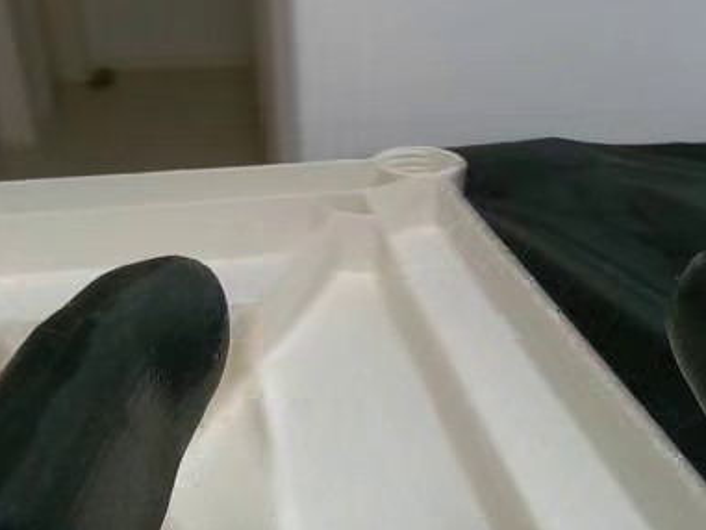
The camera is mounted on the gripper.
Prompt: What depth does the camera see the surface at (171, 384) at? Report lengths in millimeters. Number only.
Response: 81

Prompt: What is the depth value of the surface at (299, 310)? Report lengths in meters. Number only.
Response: 0.363

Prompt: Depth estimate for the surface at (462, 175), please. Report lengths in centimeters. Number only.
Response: 47.6

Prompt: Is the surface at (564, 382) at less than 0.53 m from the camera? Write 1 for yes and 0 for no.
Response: 1

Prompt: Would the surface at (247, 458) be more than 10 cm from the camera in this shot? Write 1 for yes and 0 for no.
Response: 1

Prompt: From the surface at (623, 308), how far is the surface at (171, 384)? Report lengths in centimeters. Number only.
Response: 31.3

